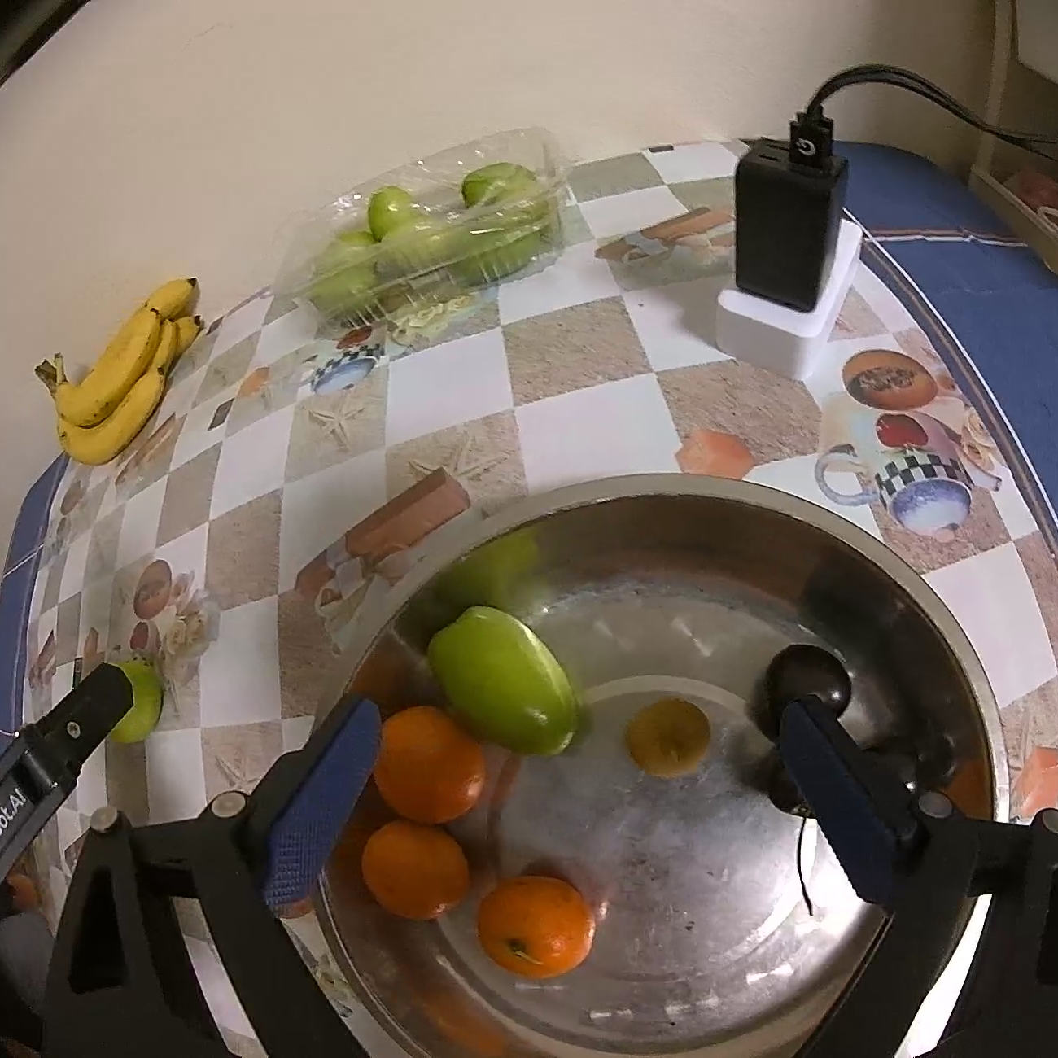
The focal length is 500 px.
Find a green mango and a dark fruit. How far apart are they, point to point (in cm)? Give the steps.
Green mango: at (503, 680), depth: about 14.8 cm
Dark fruit: at (810, 682), depth: about 13.8 cm
Offset in the image plane: about 9.4 cm
Depth offset = 14.8 - 13.8 = 1.0 cm
Straight-line distance = sqrt(offset in the image plane^2 + depth offset^2) = sqrt(9.4^2 + 1.0^2) = 9.5 cm
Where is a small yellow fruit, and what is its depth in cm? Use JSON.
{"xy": [666, 734], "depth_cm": 14.2}
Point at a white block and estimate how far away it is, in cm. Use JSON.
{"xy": [772, 330], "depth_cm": 18.5}
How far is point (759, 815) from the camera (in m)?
0.145
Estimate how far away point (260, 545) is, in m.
0.226
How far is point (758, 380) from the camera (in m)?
0.207
